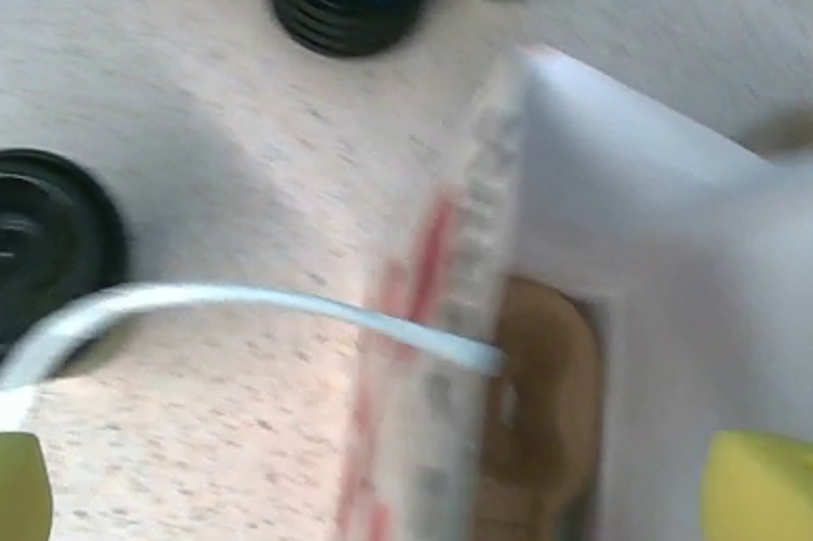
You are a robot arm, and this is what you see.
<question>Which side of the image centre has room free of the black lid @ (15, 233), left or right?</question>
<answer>right</answer>
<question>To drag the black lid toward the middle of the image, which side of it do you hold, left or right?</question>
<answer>right</answer>
